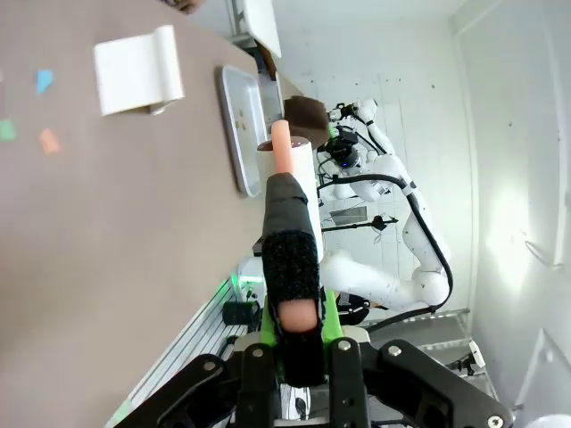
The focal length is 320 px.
the surface at [417, 61] depth (from camera) = 3.5 m.
camera distance difference the surface at [409, 111] vs the surface at [97, 393] = 3.4 m.
the surface at [559, 110] camera distance = 1.6 m.
the surface at [373, 20] distance from the surface at [417, 61] = 0.8 m.
the surface at [518, 399]-to-surface at [373, 20] depth gap = 1.0 m.
